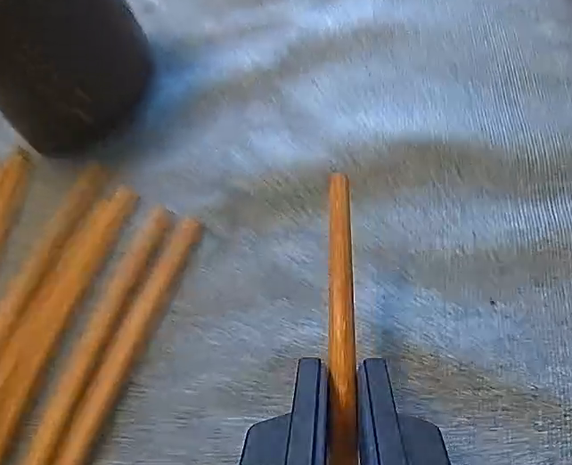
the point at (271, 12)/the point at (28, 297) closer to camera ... the point at (28, 297)
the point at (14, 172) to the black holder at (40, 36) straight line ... 78 mm
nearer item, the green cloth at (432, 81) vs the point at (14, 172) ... the green cloth at (432, 81)
